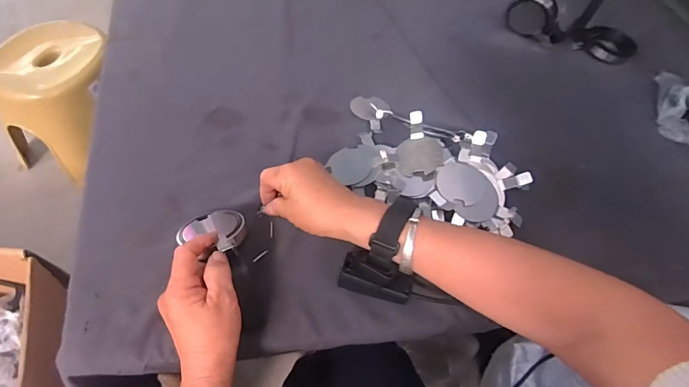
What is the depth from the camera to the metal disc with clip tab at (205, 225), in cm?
41.4
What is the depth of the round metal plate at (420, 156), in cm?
48.1
